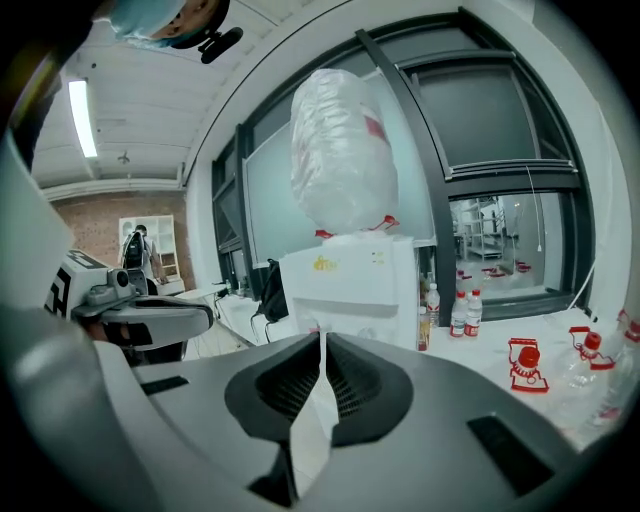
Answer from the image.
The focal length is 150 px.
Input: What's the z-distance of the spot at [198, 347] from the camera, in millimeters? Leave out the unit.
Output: 1360
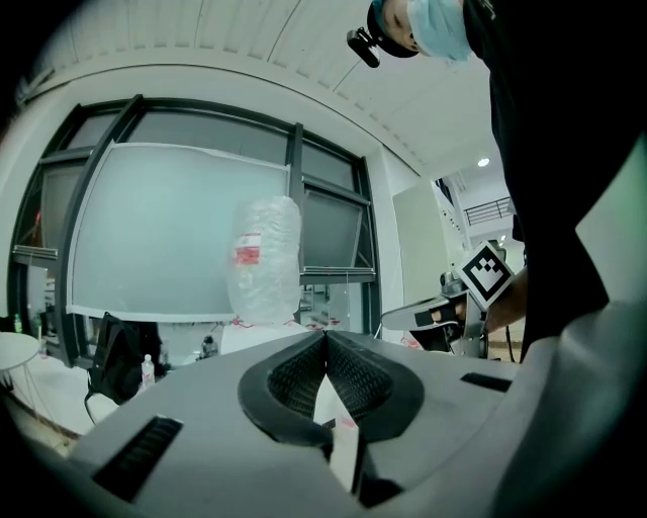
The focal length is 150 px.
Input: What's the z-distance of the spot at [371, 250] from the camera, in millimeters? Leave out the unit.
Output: 1640
